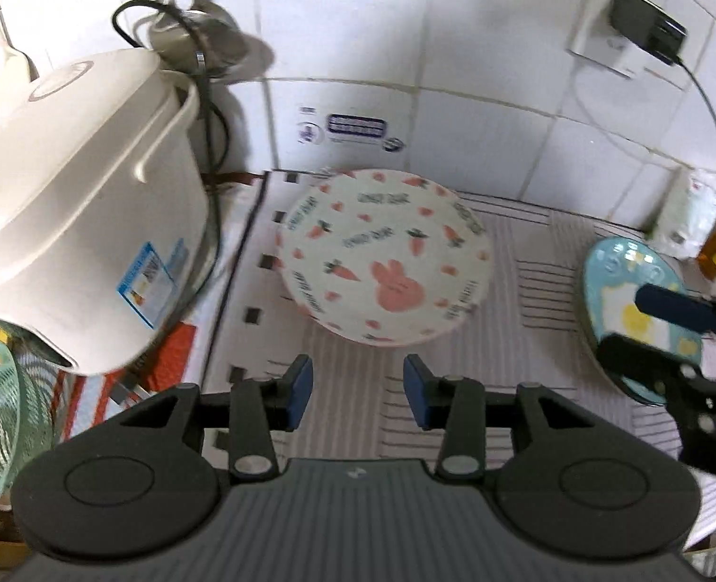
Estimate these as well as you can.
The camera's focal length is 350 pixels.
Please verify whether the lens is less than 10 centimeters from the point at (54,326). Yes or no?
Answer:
No.
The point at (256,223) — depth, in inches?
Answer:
About 13.4 inches.
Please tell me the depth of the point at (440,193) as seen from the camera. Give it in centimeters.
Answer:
About 35.0 centimeters.
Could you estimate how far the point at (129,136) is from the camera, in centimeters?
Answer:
About 16.7 centimeters.
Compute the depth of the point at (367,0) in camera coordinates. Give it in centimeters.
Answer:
About 21.0 centimeters.
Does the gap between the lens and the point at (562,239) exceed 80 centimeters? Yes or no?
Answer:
No.
